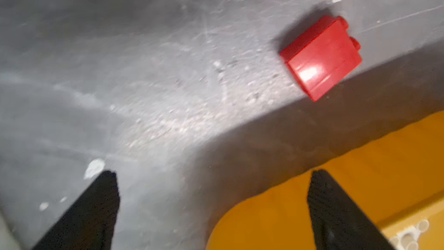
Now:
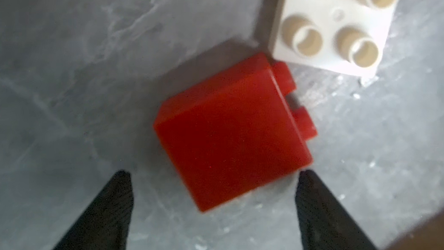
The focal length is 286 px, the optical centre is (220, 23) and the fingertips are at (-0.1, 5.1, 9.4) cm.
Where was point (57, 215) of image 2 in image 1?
[137, 16]
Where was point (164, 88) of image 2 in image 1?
out of view
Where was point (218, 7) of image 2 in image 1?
out of view
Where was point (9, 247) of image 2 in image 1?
[92, 26]
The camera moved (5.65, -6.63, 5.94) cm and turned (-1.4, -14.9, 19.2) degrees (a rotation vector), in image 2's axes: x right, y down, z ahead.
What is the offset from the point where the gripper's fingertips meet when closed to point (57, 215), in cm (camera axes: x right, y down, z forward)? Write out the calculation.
Match in image 1: (137, 16)
Lens distortion: small
Without the rotation = (137, 16) rotated by (1.4, 14.9, -19.2) degrees = (213, 24)
Disparity in y = 24 − 215 = -191 px
Pixels from centre = 24 − 23 = 1 px
Depth = (focal length × move down − pixels from centre × move ahead) / disparity = (286 × (-6.63) − 1 × 5.94) / (-191) = (-1896.18 − 5.94) / (-191) = -1902.12 / (-191) = 10.0 cm
Right of the camera ≈ -5.7 cm
Down from the camera ≈ 6.3 cm
Offset = (right, down, depth) − fingertips = (-5.7, 6.3, 10.0) − (-0.1, 5.1, 9.4) = (-5.6, 1.2, 0.6) cm
Between the fingers? no
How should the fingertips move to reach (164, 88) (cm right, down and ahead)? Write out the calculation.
Match in image 1: out of view, so can't triangulate
Estimated depth ≈ 9.6 cm
Right of the camera ≈ -1.9 cm
Down from the camera ≈ 2.0 cm
Offset = (right, down, depth) − fingertips = (-1.9, 2.0, 9.6) − (-0.1, 5.1, 9.4) = (-1.8, -3.1, 0.2) cm
Between the fingers? no
